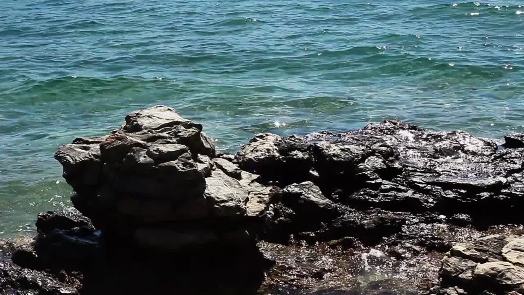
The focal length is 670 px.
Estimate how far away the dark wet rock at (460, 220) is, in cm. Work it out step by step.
Endpoints: (448, 219), (472, 221)
True span ≈ 33.3 cm
Apparent span = sqrt((472 - 448)^2 + (221 - 219)^2) = 24 px
Distance = focal length * true span / apparent span = 670 * 33.3 / 24 = 929.6 cm
